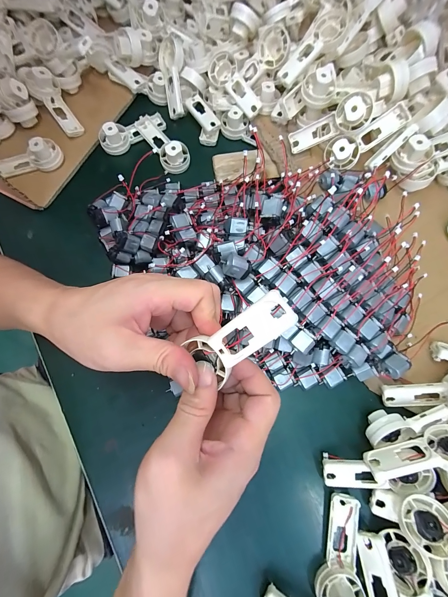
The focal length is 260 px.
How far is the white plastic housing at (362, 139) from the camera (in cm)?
31.0
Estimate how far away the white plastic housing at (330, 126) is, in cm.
31.1
